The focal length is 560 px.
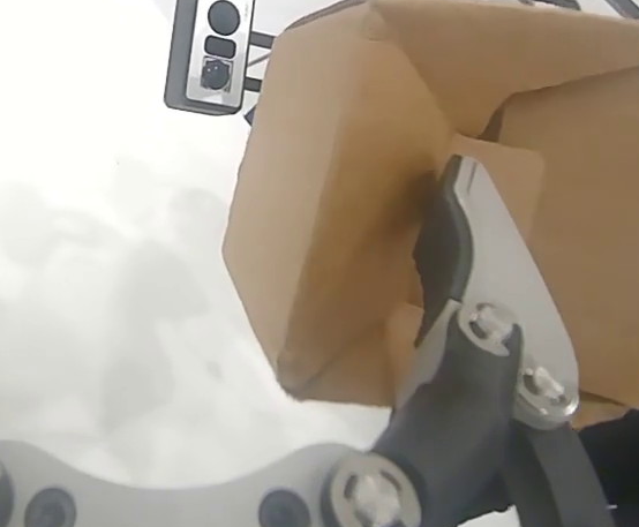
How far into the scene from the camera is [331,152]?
0.456ft

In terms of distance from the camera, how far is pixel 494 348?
9.4 cm

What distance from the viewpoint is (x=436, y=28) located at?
0.441 ft

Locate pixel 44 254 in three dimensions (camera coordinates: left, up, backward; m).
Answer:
(0.182, 0.001, -0.351)

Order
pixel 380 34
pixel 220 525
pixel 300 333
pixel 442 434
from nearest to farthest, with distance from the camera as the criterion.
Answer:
1. pixel 220 525
2. pixel 442 434
3. pixel 380 34
4. pixel 300 333

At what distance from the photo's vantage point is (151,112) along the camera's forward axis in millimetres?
519

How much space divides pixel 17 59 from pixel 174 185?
18.1 cm

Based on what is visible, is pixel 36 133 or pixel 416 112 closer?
pixel 416 112

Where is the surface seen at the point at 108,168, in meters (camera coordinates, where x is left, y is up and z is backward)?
(0.171, 0.074, -0.436)

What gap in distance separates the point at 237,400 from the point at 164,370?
6.3 cm

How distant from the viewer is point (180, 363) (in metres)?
0.40

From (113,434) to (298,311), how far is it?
9.20 inches

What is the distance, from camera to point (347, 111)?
13.6cm

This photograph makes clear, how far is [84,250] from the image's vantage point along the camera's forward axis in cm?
37.8

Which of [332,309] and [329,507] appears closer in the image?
[329,507]

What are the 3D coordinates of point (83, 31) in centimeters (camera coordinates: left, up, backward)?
(23.4, 23.2, -50.3)

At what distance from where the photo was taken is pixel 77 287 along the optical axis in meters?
0.36

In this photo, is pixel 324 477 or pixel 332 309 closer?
pixel 324 477

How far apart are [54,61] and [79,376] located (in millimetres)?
293

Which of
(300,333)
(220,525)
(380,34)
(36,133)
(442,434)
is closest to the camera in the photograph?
(220,525)

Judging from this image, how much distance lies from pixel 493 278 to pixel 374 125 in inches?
1.97

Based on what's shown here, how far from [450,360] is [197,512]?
0.04m

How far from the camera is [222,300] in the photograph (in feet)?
1.51
